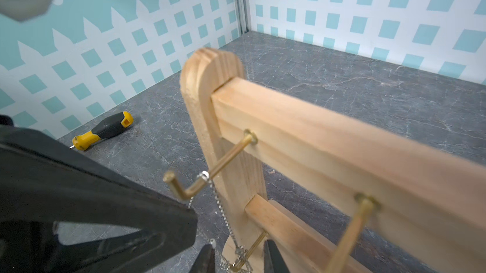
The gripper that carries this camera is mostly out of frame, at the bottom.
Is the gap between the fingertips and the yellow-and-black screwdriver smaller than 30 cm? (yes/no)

No

